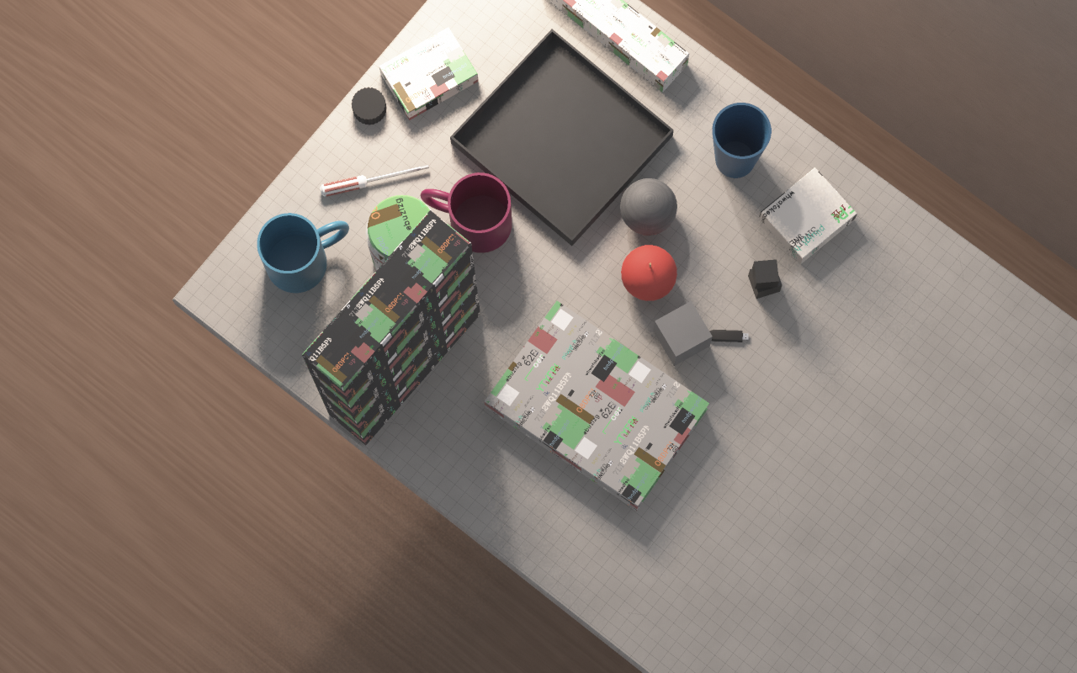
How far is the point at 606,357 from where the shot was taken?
2776 millimetres

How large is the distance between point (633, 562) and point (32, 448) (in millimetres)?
1065

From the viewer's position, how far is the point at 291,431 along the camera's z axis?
3420 millimetres

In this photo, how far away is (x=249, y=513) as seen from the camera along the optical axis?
3.39 metres

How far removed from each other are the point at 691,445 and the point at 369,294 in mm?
474

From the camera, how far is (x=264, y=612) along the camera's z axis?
3.36 metres

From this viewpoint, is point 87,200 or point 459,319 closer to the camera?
point 459,319

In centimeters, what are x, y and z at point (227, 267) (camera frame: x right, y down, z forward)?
(-36.6, -8.1, 283.9)

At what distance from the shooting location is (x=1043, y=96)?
3.05m

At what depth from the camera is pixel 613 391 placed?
9.078ft

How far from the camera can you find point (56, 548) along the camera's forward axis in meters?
3.38

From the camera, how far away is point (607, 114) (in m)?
2.88

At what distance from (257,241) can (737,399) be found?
1.908ft

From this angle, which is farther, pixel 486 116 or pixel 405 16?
pixel 405 16

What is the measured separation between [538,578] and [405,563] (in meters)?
0.65

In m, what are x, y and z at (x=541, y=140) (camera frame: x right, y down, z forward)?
(0.004, -0.234, 2.870)

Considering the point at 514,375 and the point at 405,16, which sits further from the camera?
the point at 405,16
